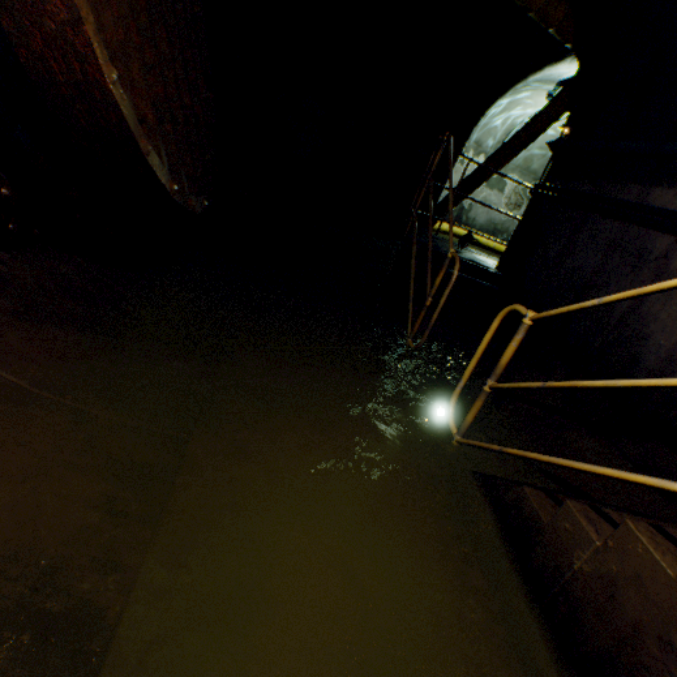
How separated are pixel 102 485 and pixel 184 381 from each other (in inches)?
35.4

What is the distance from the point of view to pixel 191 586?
63.0 inches

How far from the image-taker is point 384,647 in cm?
163

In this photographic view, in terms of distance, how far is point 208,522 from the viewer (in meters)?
1.88

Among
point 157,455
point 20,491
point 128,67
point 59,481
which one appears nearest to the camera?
point 20,491

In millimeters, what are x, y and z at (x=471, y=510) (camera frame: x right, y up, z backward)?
(791, -1031, -2396)

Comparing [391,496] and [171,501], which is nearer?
[171,501]

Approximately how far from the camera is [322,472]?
2432 mm

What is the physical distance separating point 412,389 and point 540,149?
13558 mm

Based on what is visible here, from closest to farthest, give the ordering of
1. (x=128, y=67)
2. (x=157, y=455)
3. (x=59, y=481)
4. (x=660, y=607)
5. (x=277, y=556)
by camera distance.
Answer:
(x=660, y=607) < (x=59, y=481) < (x=277, y=556) < (x=157, y=455) < (x=128, y=67)

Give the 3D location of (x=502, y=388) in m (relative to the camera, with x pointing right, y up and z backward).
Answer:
(1.01, -0.31, -2.52)

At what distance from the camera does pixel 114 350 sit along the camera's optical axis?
8.22ft

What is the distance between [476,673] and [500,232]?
1578cm

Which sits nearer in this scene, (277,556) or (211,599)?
(211,599)

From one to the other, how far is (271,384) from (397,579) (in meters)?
1.62

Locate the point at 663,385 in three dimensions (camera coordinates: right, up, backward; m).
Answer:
(1.25, -0.19, -1.56)

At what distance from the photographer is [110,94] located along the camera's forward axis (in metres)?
1.67

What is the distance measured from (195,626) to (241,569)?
0.94 ft

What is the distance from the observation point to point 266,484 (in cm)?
220

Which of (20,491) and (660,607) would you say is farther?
(20,491)

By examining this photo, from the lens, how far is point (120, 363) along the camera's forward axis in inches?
95.9

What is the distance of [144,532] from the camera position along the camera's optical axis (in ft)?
5.27

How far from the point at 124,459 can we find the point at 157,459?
14 centimetres
